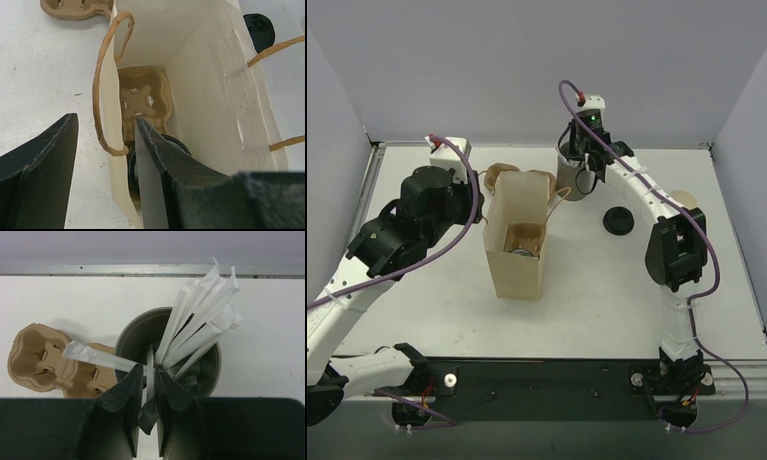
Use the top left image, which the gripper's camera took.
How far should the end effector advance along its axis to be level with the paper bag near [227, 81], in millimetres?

Approximately 109 millimetres

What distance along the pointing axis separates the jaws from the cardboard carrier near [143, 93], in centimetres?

Approximately 22.8 centimetres

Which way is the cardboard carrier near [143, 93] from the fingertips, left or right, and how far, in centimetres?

5.5 centimetres to the right

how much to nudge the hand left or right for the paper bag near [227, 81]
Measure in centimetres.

12.3 centimetres to the right

